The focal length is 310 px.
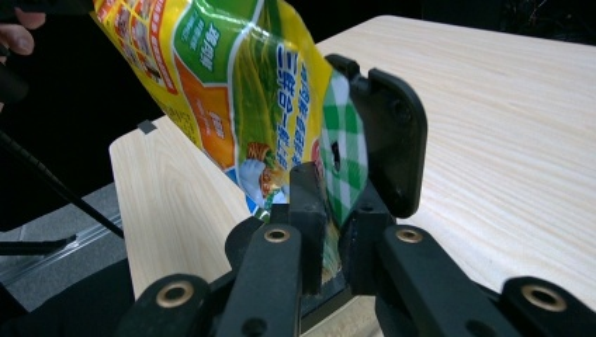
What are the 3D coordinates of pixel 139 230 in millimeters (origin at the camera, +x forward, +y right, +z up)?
(326, -169, -68)

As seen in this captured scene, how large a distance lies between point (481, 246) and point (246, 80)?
8.65 inches

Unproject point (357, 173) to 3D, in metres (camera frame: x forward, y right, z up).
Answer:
(0.078, 0.015, -0.001)

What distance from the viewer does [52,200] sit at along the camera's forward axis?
4.019 ft

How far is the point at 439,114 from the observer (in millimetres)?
358

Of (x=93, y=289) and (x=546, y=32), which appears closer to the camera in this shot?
(x=93, y=289)

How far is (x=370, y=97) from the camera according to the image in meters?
0.131

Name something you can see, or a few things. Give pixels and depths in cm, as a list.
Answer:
- raised black lid (392, 141): 13.0 cm
- bag (232, 90): 11.0 cm

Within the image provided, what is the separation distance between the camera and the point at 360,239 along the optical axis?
0.077 metres

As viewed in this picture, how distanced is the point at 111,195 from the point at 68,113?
45.8cm

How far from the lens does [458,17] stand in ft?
4.664

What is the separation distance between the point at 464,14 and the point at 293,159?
5.461ft

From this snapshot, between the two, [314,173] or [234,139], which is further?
[234,139]

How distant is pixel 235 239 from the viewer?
0.592 ft

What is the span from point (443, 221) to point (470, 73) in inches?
10.04

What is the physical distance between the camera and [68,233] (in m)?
1.296

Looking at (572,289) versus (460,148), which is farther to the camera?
(460,148)

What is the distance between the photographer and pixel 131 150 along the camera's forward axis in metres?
0.460
